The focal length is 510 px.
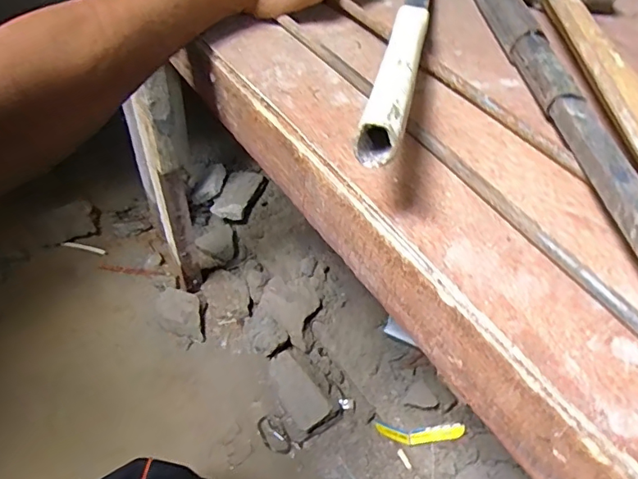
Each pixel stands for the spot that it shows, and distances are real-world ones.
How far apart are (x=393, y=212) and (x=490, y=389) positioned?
0.106 meters

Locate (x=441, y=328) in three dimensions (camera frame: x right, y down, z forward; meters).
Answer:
(0.066, 0.048, 0.274)

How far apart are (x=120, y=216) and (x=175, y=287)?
267mm

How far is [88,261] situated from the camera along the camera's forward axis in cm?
110.7

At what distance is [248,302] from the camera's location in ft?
3.320

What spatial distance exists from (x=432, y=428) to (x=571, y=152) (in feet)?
2.019

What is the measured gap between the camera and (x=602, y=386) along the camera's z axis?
8.56 inches

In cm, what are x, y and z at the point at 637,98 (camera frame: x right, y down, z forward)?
(19.8, -8.8, 31.6)

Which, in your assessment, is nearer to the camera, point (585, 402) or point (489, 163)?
point (585, 402)

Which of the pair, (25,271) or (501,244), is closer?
(501,244)

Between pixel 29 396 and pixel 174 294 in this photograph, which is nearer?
pixel 29 396

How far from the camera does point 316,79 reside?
372 mm

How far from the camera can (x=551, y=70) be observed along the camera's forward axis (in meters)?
0.336

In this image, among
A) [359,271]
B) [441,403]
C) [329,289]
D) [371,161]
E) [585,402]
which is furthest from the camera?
[329,289]

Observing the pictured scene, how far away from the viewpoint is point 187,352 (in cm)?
95.1

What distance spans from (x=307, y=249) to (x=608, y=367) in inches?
33.49

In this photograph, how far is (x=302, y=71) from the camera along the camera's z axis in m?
0.379

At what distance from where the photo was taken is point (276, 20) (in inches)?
16.69

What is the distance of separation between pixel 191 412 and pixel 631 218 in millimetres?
795

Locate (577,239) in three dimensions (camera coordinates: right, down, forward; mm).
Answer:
(140, 0, 275)

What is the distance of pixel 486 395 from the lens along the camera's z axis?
26.1cm

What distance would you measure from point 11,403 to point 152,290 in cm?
31.2

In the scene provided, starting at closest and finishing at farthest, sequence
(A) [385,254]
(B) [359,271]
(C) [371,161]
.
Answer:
(C) [371,161] → (A) [385,254] → (B) [359,271]
